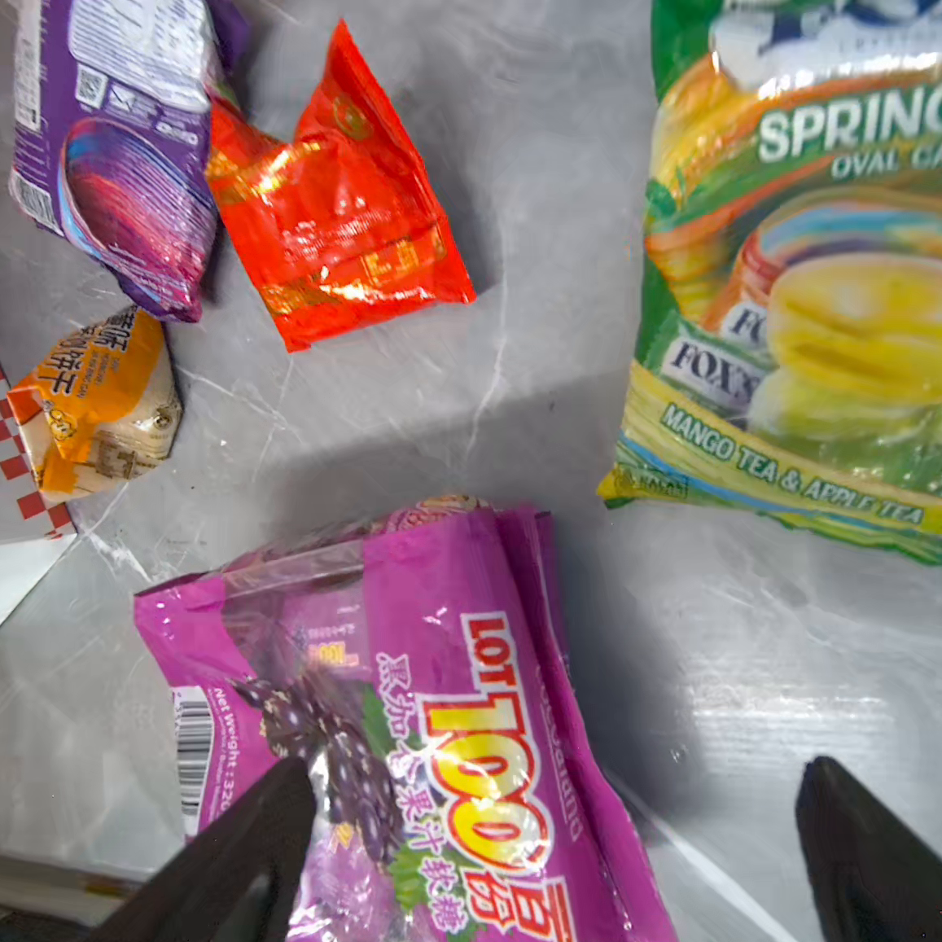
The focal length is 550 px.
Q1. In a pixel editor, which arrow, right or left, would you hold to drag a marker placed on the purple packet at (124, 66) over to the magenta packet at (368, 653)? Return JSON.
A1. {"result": "right"}

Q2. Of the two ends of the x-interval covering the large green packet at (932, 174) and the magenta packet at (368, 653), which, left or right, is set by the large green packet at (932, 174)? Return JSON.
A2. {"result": "right"}

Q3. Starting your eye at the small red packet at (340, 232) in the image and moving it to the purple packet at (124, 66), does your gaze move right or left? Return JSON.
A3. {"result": "left"}

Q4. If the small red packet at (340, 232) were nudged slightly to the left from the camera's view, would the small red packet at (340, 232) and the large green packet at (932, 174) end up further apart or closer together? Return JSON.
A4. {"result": "further apart"}

